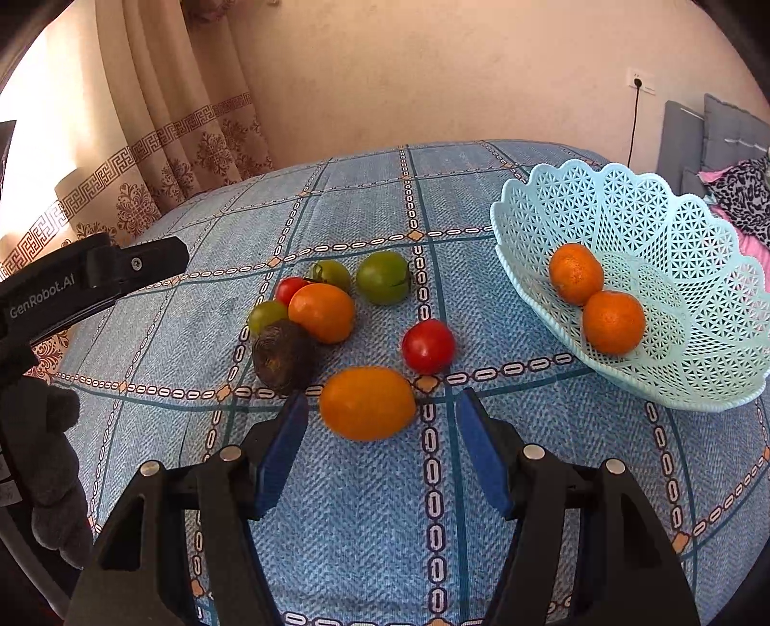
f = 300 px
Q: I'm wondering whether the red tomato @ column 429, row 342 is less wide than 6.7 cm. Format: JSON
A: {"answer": true}
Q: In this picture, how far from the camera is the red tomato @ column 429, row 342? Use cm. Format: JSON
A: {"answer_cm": 15}
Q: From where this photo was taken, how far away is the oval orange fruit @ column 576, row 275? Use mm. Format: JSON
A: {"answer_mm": 139}
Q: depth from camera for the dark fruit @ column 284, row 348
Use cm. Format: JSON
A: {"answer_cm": 15}
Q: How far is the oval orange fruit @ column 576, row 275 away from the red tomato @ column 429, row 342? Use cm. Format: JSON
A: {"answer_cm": 9}
